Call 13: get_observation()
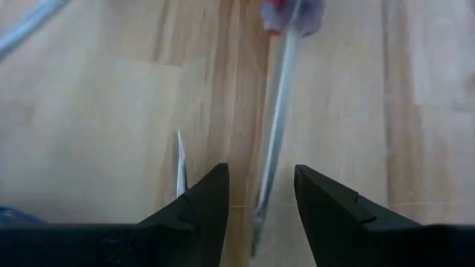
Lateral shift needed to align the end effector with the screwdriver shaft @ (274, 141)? 0.006 metres right
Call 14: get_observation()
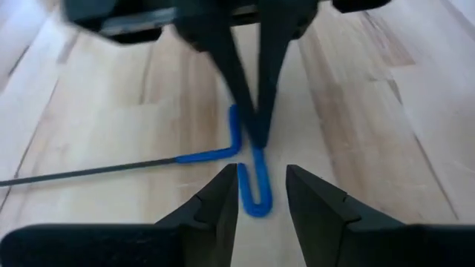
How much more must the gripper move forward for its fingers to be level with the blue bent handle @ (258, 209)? 0.014 metres
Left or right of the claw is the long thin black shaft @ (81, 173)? left
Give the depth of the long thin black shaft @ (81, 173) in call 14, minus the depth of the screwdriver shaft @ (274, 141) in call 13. 0.032 metres
